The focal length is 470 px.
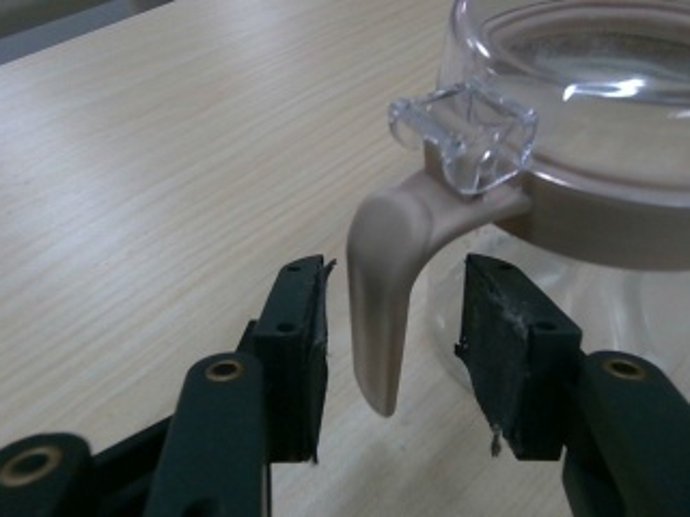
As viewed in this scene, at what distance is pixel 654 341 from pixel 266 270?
147 millimetres

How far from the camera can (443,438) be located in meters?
0.14

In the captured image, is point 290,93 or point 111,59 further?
point 111,59

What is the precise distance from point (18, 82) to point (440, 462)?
1.210 ft

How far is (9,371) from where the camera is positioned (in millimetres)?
174

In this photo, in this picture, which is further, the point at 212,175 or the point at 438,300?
the point at 212,175

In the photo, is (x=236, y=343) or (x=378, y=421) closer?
(x=378, y=421)

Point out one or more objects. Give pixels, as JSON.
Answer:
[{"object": "beige handle", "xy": [382, 291]}]

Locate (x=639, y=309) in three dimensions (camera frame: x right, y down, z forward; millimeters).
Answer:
(108, 19, 168)

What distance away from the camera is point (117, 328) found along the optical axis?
183 mm

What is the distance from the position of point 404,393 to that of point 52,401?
0.12 meters

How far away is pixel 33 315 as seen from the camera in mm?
191

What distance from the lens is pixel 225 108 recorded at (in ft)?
0.94

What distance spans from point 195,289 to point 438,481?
0.387 feet

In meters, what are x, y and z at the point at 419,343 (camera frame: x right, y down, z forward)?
(0.027, 0.031, 0.167)

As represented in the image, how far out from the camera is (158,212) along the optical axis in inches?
8.94

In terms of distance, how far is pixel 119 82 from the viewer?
320mm

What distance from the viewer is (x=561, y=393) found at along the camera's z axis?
7.4 centimetres
